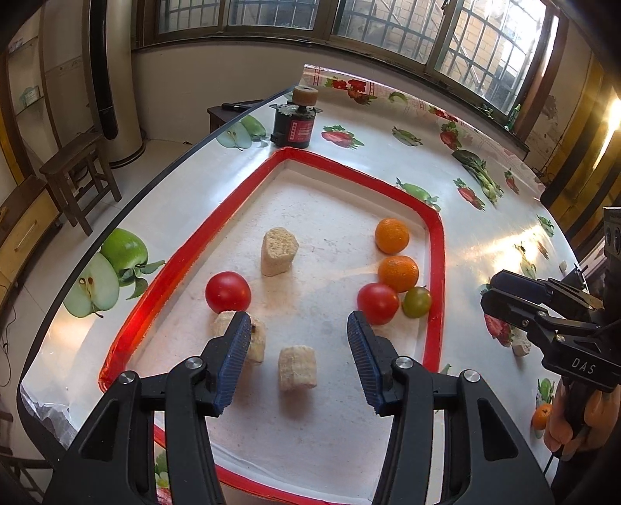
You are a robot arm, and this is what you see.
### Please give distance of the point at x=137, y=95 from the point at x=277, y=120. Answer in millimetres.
1884 mm

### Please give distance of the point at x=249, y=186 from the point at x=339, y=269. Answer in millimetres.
116 mm

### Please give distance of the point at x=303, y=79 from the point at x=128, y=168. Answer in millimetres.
1589 mm

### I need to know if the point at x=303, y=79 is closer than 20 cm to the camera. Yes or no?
No

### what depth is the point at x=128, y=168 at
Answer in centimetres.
135.8 cm

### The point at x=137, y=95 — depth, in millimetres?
1245 mm

